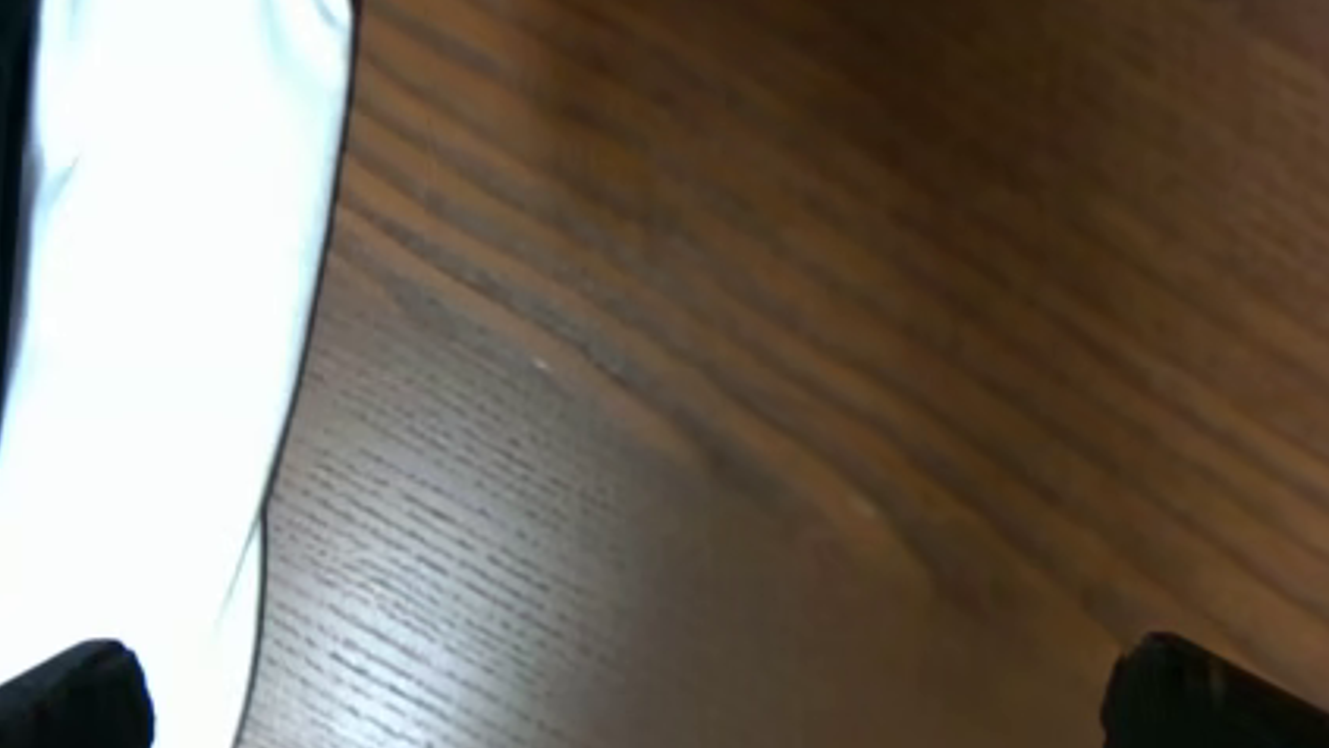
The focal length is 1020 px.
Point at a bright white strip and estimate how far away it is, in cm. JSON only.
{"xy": [171, 237], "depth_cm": 21.2}
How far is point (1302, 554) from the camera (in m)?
0.24
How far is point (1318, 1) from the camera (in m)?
0.22
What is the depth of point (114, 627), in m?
0.23
